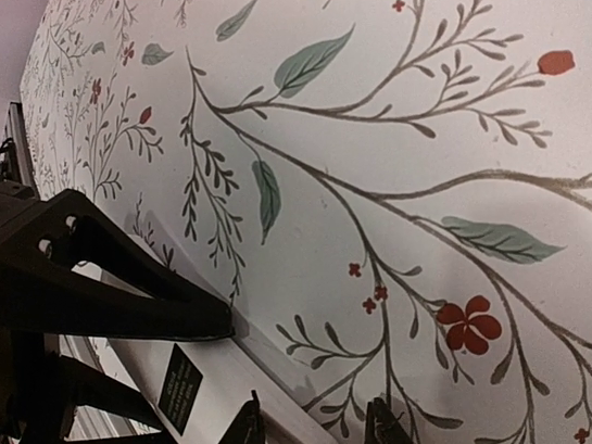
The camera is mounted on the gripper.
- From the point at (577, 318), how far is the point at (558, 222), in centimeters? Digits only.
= 2.2
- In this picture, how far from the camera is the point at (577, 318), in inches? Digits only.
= 2.5
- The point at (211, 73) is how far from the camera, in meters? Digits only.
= 0.138
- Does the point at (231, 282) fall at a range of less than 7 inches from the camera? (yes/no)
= Yes
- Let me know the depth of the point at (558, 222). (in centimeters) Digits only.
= 6.8
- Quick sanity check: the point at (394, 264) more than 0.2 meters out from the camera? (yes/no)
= No
